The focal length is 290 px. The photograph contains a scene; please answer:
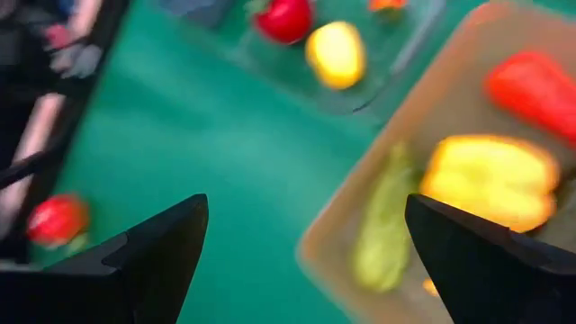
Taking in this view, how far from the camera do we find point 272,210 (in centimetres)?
35.1

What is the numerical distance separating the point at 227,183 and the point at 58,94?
39.2 cm

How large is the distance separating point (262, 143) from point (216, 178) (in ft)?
0.277

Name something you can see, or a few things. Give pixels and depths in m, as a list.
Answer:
- yellow pepper (490, 180): 0.197 m
- green cucumber (382, 230): 0.243 m
- tan tray (450, 90): 0.271 m

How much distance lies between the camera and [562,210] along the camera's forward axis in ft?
0.683

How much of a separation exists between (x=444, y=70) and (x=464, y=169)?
0.092 metres

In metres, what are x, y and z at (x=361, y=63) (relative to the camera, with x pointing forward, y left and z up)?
(0.287, -0.074, 0.096)

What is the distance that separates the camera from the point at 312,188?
329 millimetres

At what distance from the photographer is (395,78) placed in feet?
0.982

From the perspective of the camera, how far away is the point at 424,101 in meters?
0.258

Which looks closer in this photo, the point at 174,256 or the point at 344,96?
the point at 174,256

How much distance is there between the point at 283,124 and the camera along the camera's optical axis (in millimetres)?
357

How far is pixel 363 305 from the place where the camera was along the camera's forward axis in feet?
0.810

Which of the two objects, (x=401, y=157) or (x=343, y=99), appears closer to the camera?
(x=401, y=157)

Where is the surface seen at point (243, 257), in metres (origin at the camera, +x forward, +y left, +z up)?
(0.364, 0.053, -0.121)

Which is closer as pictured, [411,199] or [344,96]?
[411,199]

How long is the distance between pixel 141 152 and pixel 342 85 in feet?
1.156

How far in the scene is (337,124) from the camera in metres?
0.324
